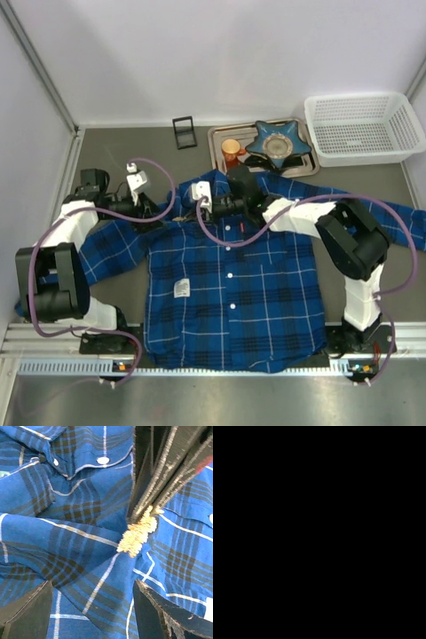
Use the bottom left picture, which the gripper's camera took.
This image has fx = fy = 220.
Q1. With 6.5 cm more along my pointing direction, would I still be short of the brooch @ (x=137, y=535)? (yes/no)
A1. no

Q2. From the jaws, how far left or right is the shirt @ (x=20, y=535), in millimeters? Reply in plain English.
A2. The sideways correction needed to align the end effector with the shirt @ (x=20, y=535) is 66 mm left.

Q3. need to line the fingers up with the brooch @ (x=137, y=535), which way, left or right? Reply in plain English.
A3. For alignment with the brooch @ (x=137, y=535), the direction of travel is right.

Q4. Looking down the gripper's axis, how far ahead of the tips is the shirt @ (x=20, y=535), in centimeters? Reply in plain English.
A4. In the pointing direction, the distance still to close between the jaws and the shirt @ (x=20, y=535) is 6.5 cm.

